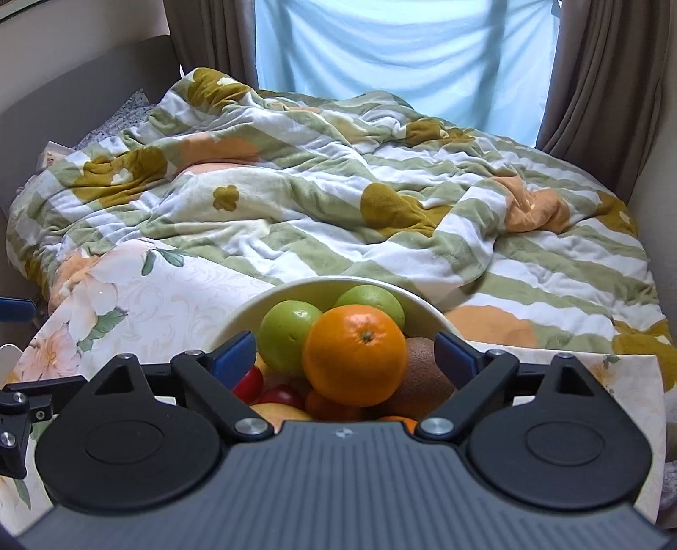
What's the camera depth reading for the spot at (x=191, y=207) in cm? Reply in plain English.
Around 62.1 cm.
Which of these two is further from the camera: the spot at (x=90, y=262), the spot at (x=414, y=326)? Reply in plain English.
The spot at (x=90, y=262) is the more distant one.
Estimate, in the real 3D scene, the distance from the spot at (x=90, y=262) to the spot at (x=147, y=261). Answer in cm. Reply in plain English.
About 44.9 cm, straight-line.
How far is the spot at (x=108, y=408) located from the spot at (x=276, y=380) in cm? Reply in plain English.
I get 15.6 cm.
